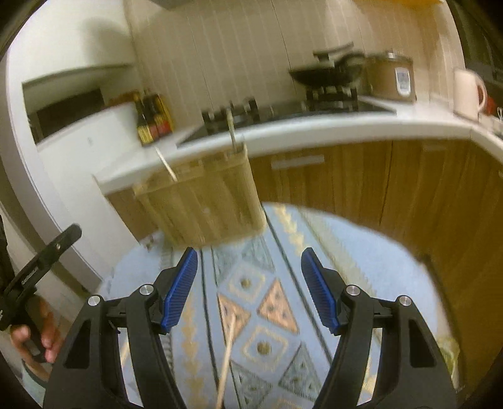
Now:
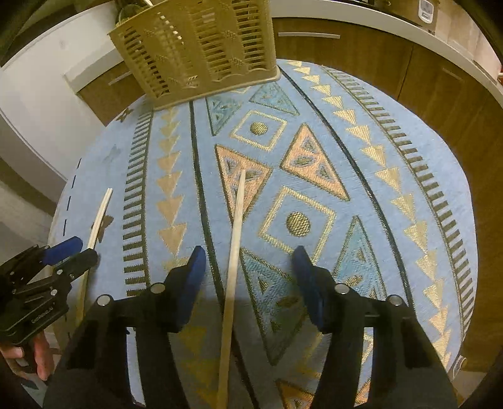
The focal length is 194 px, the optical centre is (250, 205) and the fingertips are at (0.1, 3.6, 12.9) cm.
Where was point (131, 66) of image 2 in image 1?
[156, 218]
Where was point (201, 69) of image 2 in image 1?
[206, 229]
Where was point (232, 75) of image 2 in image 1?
[229, 233]
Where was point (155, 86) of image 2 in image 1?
[174, 235]
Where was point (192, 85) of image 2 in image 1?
[200, 240]
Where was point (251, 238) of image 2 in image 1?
[236, 353]
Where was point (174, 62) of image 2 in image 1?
[186, 221]
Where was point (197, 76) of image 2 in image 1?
[204, 233]
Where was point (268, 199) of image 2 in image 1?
[248, 333]
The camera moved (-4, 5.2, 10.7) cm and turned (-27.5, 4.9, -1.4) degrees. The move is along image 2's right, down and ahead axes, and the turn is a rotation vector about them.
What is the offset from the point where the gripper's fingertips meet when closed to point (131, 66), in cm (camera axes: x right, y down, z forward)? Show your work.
Same point in image 1: (156, 218)
Lens distortion: too large to triangulate
Estimated depth ≈ 16.0 cm
Right of the camera ≈ -14.7 cm
Down from the camera ≈ -17.3 cm
From the fingertips = (right, down, depth) - fingertips = (-14.7, -17.3, 16.0) - (0.1, 3.6, 12.9) = (-14.8, -20.9, 3.1) cm
Between the fingers? no
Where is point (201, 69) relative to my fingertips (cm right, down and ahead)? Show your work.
Same point in image 1: (206, 229)
Lens distortion: too large to triangulate
Estimated depth ≈ 18.6 cm
Right of the camera ≈ -5.9 cm
Down from the camera ≈ -16.4 cm
From the fingertips = (right, down, depth) - fingertips = (-5.9, -16.4, 18.6) - (0.1, 3.6, 12.9) = (-6.0, -20.0, 5.7) cm
Between the fingers? no
